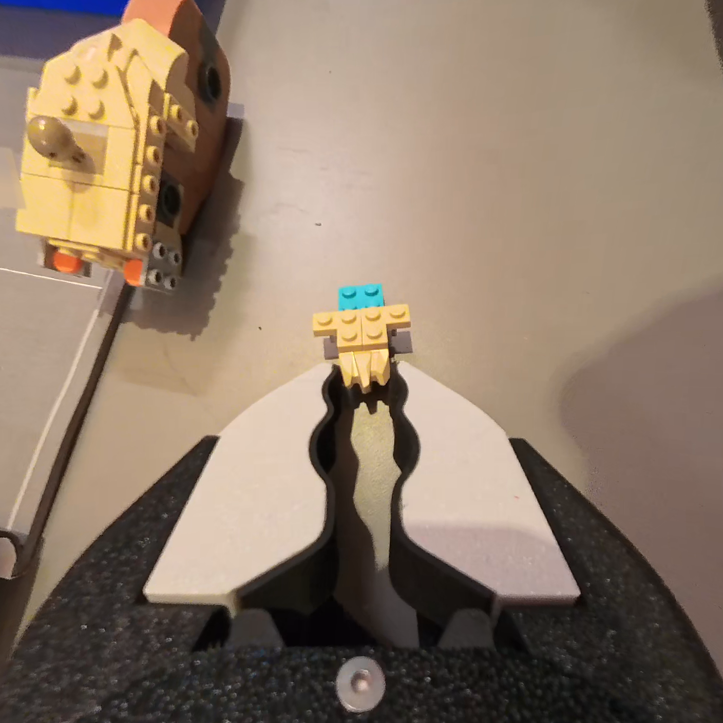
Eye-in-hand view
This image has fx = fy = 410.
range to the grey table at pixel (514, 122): 183mm
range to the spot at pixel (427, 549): 66mm
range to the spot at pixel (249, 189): 179mm
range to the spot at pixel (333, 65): 197mm
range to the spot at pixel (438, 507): 74mm
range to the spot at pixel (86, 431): 149mm
